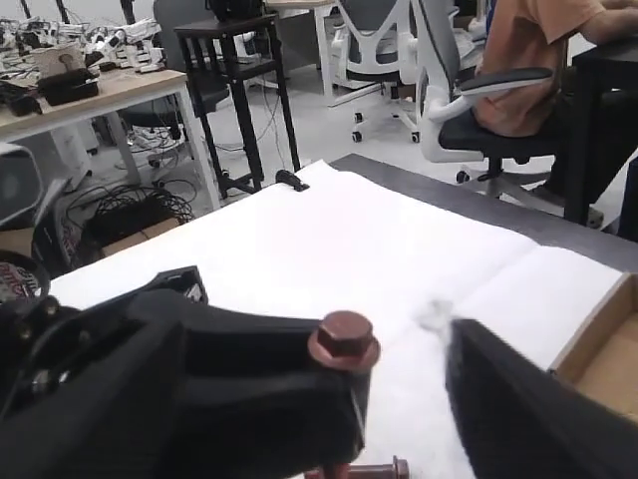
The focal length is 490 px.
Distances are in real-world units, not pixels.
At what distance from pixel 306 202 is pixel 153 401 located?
66.7 centimetres

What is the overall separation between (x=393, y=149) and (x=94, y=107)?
1691mm

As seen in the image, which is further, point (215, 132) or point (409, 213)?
point (215, 132)

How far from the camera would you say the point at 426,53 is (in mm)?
1664

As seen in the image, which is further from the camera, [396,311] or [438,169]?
[438,169]

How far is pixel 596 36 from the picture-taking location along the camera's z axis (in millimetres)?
1302

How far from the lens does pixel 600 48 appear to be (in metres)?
1.292

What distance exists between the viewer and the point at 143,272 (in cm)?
64.7

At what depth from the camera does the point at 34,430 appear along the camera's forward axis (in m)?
0.070

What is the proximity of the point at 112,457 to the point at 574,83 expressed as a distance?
146.8 centimetres

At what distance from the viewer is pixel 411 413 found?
396mm

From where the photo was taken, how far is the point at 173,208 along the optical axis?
86.81 inches

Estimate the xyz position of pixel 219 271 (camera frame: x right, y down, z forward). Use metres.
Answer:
(-0.129, 0.070, 0.624)

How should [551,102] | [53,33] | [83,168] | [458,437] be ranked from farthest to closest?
[83,168] → [53,33] → [551,102] → [458,437]

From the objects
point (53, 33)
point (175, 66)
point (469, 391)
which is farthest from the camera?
point (53, 33)

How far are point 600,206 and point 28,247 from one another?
7.135 ft

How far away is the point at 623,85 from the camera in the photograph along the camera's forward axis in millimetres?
1206

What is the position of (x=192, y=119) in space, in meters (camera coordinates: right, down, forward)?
(-0.482, -0.371, 1.852)

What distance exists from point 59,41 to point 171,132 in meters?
0.741

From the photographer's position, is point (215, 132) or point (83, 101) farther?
point (215, 132)

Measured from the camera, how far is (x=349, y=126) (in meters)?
3.294

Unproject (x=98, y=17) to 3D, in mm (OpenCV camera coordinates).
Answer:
(-1441, -1296, 3193)

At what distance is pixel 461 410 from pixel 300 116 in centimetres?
363.1
